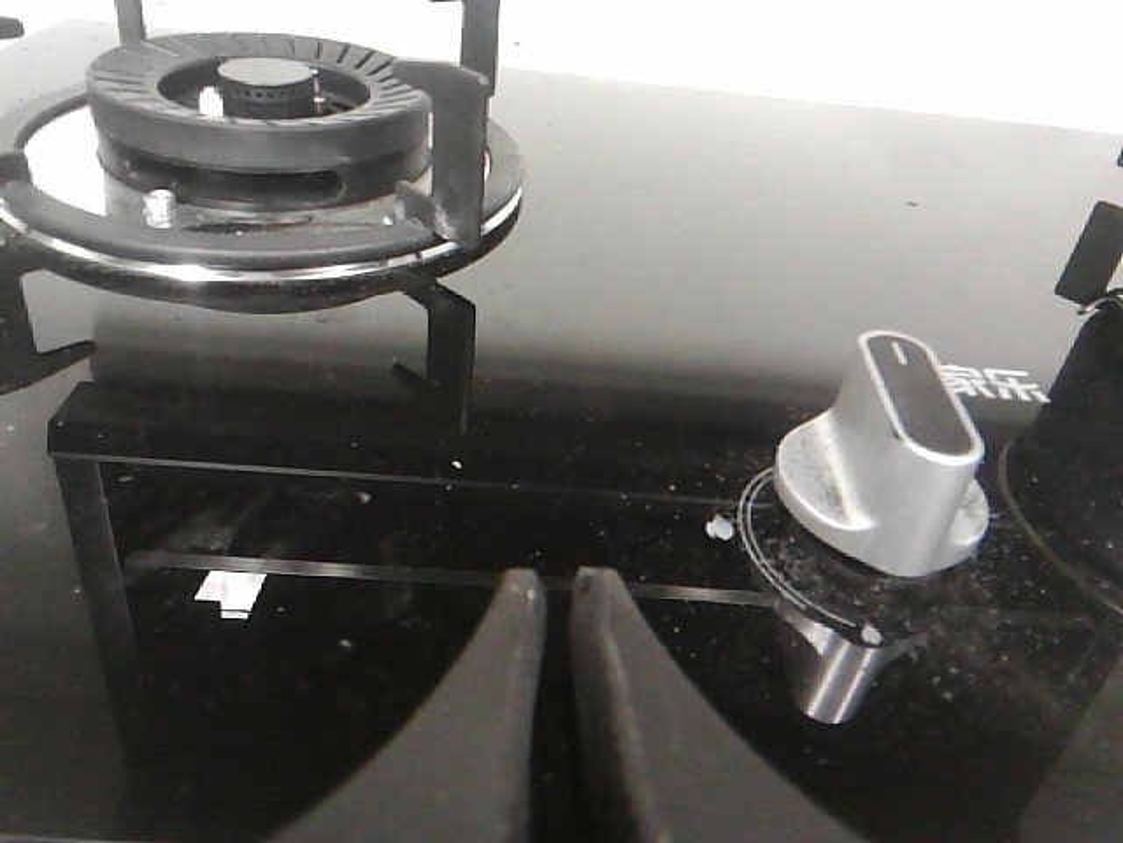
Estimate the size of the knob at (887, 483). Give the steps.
Physical span ~ 3.8 cm
Edge pixels: (836, 552), (956, 394)
Apparent span = sqrt((956 - 836)**2 + (552 - 394)**2) = 198 px
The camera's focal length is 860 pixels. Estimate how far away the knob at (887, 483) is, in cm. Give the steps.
Depth = focal length * physical span / apparent span = 860 * 3.8 / 198 = 16.5 cm
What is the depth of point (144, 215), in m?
0.273
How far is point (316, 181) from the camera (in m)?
0.285
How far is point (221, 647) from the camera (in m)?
0.155
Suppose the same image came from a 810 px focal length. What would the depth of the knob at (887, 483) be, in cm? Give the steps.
Depth = focal length * physical span / apparent span = 810 * 3.8 / 198 = 15.5 cm
